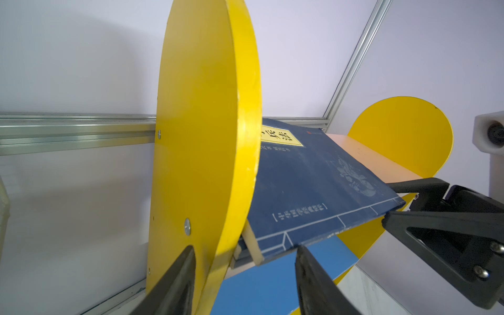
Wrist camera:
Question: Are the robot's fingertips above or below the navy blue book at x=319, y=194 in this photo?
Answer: In the photo, the robot's fingertips are below the navy blue book at x=319, y=194.

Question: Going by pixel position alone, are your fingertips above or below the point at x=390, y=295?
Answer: The fingertips appear above the point at x=390, y=295 in the image.

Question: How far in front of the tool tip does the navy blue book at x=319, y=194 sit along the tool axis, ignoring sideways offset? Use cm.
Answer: 4 cm more.

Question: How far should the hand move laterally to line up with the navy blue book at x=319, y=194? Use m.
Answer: About 0.06 m right.

